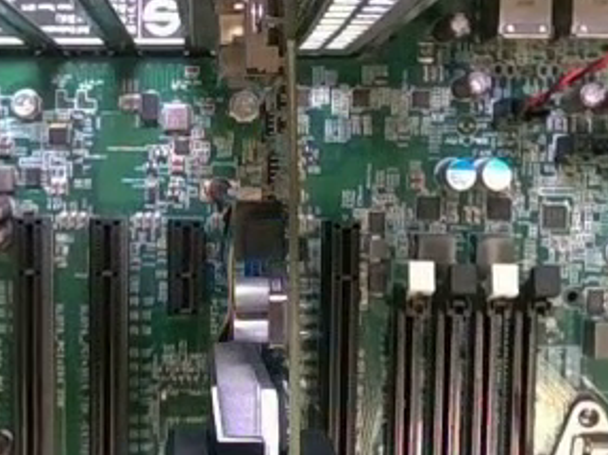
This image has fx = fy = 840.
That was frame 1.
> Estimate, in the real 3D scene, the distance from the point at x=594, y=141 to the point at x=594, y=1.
It's about 36 millimeters.
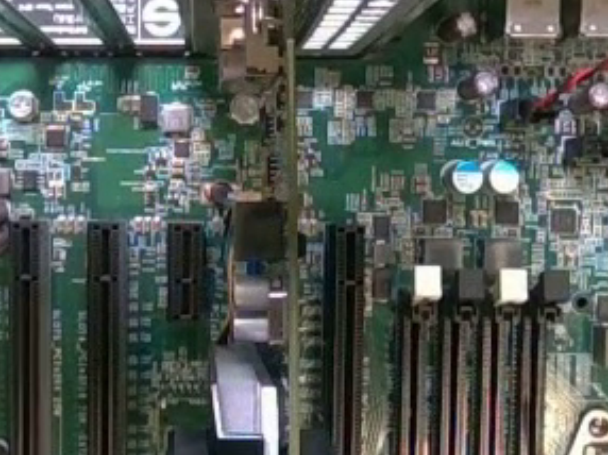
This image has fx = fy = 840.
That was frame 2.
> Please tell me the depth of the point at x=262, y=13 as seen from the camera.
That's 154 millimeters.
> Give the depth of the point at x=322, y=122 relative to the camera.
Close to 222 millimeters.
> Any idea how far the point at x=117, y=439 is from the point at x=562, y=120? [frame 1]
Roughly 146 millimeters.
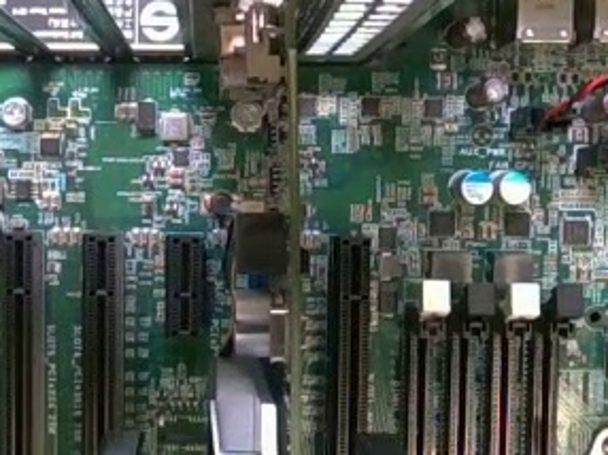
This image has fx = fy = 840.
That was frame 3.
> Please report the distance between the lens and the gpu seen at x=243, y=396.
I'd estimate 147 millimeters.
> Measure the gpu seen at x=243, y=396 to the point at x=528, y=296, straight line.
They're about 83 millimeters apart.
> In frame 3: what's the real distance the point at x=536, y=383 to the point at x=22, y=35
approx 150 millimeters
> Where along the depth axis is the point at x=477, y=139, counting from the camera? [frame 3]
I'd say 218 millimeters.
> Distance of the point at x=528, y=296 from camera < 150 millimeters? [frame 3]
Nope.
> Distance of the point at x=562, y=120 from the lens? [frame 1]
Roughly 232 millimeters.
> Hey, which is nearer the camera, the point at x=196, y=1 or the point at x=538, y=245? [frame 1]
That would be the point at x=196, y=1.
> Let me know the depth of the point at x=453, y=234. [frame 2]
Looks like 226 millimeters.
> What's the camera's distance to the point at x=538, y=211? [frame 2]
About 229 millimeters from the camera.
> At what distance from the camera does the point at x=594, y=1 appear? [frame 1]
Its depth is about 216 millimeters.
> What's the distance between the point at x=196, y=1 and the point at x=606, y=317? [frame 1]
The distance is about 147 millimeters.
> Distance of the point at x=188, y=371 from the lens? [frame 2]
Roughly 221 millimeters.
